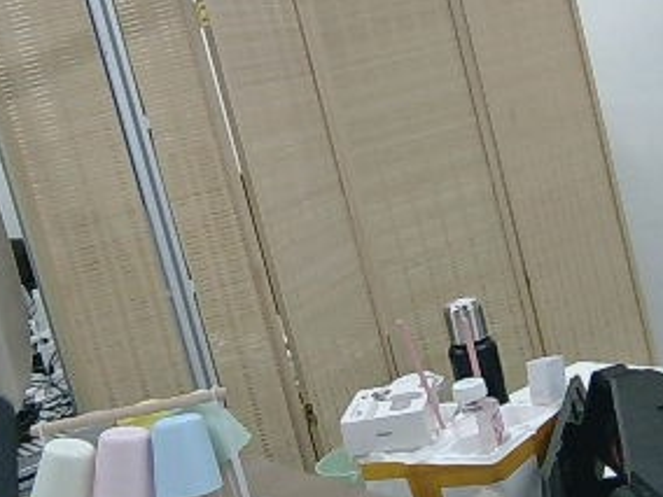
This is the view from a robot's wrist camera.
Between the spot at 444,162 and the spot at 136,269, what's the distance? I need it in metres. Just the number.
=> 0.82
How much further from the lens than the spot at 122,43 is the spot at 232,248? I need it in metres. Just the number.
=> 0.55
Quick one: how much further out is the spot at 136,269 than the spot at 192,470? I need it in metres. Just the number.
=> 0.85
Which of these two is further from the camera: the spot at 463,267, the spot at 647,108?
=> spot at 647,108
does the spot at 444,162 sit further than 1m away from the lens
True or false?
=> True.
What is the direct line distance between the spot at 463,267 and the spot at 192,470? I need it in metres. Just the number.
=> 1.43
